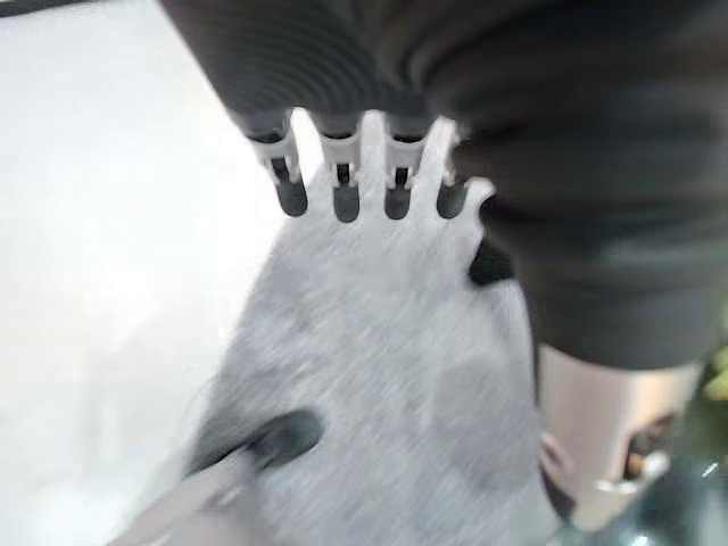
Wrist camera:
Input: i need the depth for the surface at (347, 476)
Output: It's 23.6 inches away.
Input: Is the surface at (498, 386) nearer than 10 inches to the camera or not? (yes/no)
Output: no
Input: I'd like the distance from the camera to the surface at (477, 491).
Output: The surface at (477, 491) sits about 24.5 inches away.
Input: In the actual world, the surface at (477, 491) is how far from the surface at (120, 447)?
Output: roughly 23.2 inches
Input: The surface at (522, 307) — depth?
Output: About 29.8 inches.
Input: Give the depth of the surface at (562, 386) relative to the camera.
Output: It's 2.7 inches away.
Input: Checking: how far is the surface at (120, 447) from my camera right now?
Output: I'd estimate 22.1 inches.
